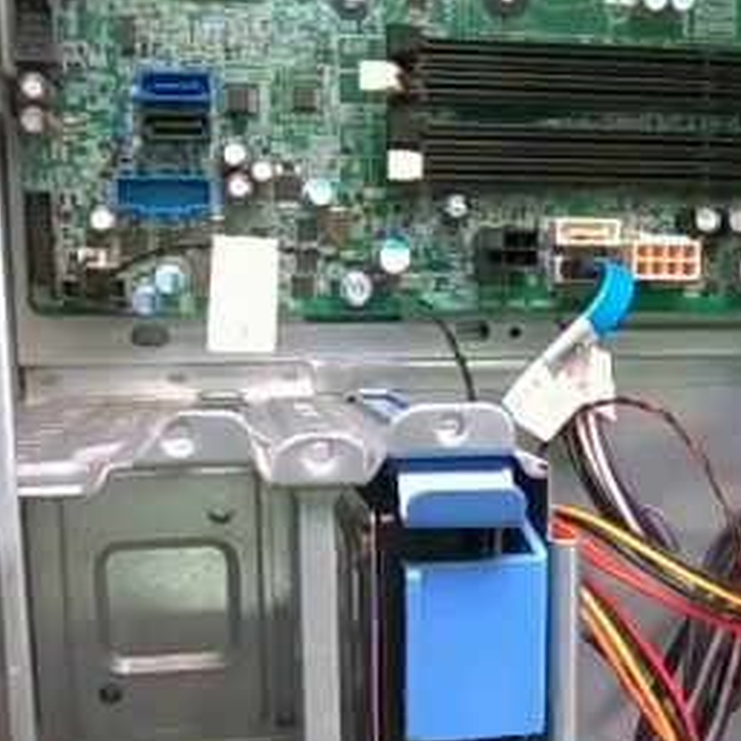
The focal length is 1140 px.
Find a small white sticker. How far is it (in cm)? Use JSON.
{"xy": [246, 263], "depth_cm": 22.8}
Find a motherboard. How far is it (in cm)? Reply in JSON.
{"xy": [439, 27], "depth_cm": 28.5}
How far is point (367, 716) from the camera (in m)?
0.165
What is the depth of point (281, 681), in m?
0.315
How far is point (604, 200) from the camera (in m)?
0.299
